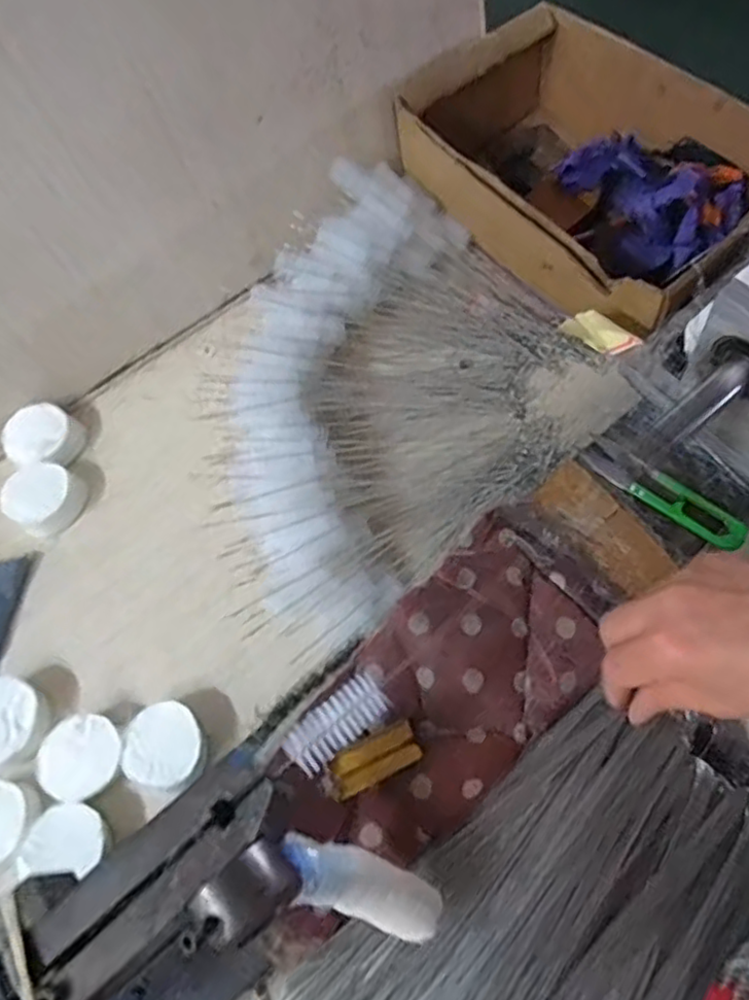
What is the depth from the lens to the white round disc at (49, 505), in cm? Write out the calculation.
Edges: (0, 497), (89, 497)
True size across the view ~ 6.6 cm
Apparent size = 89 - 0 = 89 px
Focal length ~ 690 px
Distance = focal length * true size / apparent size = 690 * 6.6 / 89 = 51.2 cm
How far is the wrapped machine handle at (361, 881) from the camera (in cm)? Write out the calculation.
Edges: (283, 855), (443, 904)
True size across the view ~ 7.5 cm
Apparent size = sqrt((443 - 283)**2 + (904 - 855)**2) = 167 px
Distance = focal length * true size / apparent size = 690 * 7.5 / 167 = 31.0 cm
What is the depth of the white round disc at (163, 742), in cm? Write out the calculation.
Edges: (170, 699), (170, 797)
True size across the view ~ 6.0 cm
Apparent size = 797 - 699 = 98 px
Distance = focal length * true size / apparent size = 690 * 6.0 / 98 = 42.2 cm
